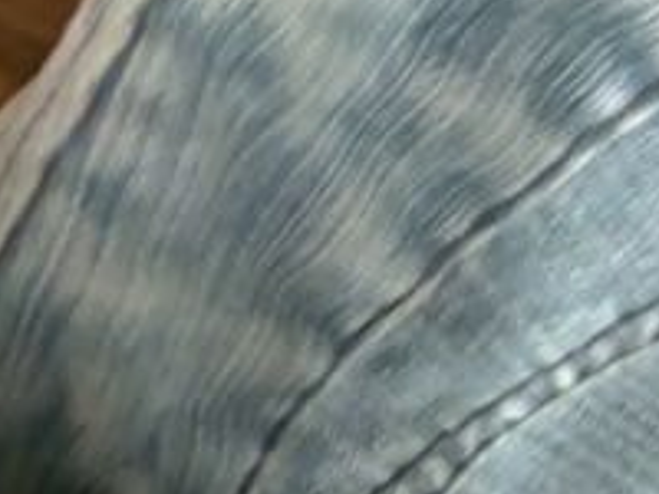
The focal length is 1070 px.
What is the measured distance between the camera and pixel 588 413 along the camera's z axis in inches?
4.32

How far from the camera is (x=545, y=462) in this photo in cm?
11.1

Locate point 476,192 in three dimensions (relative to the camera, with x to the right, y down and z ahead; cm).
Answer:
(1.0, -0.4, 8.2)

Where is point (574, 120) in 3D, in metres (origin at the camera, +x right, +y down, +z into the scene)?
(0.017, -0.009, 0.082)

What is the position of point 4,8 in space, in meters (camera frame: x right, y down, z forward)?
(-0.024, -0.018, 0.078)

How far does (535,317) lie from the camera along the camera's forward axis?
0.09 meters

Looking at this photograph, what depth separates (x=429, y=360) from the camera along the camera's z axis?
9.0 cm

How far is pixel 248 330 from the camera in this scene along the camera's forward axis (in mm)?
77

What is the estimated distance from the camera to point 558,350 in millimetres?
98

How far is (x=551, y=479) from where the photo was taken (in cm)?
11.3

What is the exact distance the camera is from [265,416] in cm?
8.2

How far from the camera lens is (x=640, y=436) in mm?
116

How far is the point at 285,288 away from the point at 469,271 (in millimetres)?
16
